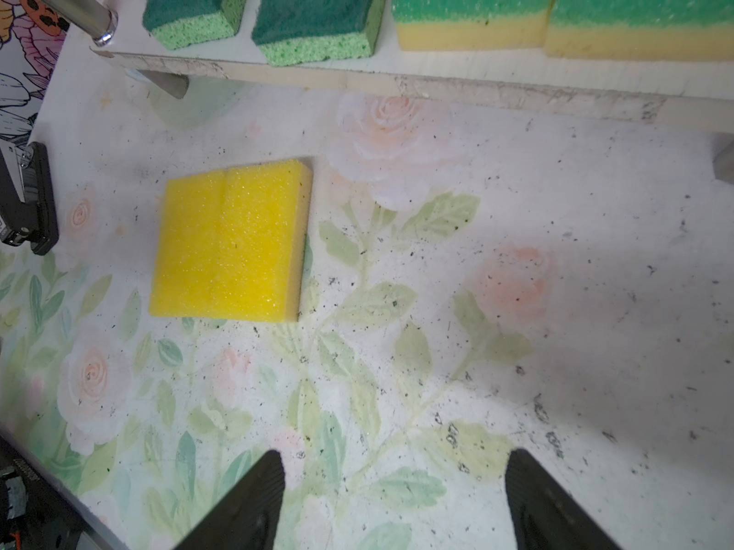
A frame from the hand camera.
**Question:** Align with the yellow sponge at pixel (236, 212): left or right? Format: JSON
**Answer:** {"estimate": "left"}

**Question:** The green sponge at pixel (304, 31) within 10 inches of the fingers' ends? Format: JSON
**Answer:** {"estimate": true}

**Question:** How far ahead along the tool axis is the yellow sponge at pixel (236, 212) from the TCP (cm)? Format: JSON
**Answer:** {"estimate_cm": 18.3}

